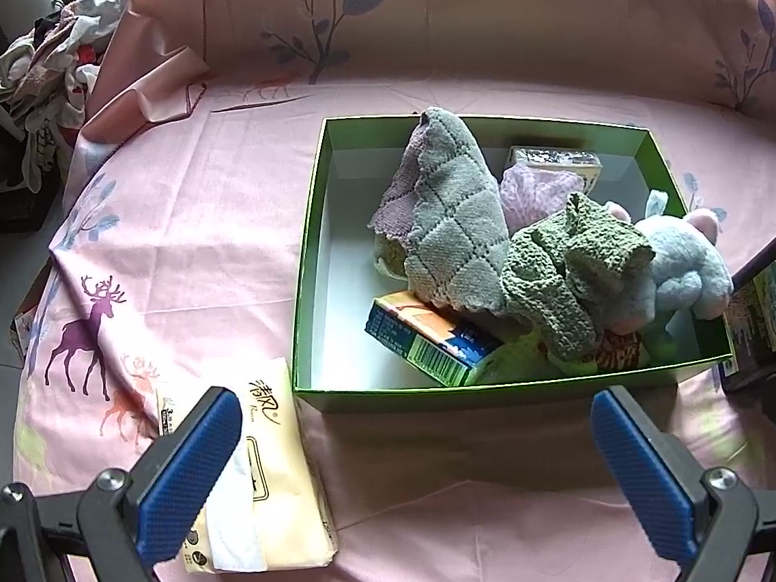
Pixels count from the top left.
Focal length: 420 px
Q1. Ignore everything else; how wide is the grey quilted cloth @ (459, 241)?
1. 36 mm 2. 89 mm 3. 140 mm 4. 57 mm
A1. 4

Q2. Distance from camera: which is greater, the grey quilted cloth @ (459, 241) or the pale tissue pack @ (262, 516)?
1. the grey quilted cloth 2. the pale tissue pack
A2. 1

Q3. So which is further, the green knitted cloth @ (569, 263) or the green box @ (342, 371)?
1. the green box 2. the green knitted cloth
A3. 1

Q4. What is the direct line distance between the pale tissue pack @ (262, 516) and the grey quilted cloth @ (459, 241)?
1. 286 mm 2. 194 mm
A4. 2

